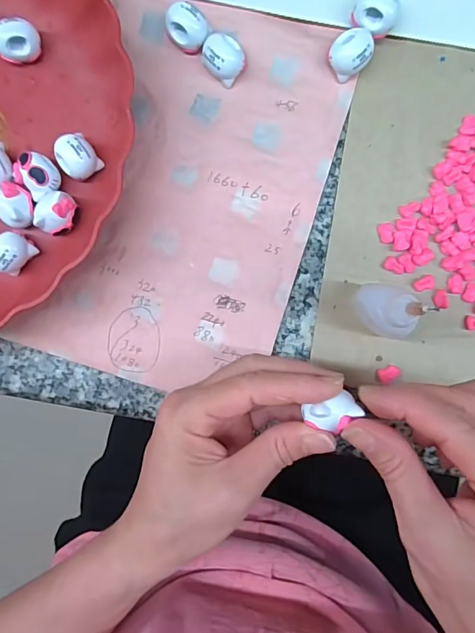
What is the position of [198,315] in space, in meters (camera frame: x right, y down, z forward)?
(-0.024, -0.001, 0.283)

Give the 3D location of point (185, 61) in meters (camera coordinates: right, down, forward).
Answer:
(-0.033, -0.161, 0.287)

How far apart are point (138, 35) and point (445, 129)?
7.85 inches

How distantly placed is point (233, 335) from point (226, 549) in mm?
159

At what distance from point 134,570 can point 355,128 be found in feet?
0.904

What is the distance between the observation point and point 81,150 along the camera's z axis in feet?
0.878

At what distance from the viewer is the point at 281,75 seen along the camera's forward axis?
28.3 centimetres

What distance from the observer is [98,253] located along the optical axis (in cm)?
28.7

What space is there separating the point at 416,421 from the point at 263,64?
0.753 feet

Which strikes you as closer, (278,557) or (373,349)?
(373,349)

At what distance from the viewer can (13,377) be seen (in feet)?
0.954

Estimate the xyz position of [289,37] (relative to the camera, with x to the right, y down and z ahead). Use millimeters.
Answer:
(32, -173, 281)

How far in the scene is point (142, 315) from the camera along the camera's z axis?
0.939 feet

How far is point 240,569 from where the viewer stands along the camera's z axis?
12.48 inches

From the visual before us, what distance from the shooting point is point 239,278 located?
11.05 inches

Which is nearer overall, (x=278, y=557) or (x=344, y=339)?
(x=344, y=339)

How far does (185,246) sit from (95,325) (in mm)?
75

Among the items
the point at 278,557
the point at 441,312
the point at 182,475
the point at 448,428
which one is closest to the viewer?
the point at 448,428

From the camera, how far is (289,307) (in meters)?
0.283

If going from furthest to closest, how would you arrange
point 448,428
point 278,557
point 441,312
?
point 278,557, point 441,312, point 448,428

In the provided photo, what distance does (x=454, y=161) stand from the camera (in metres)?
0.273

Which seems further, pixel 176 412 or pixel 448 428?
pixel 176 412

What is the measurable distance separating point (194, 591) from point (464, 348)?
0.231 meters
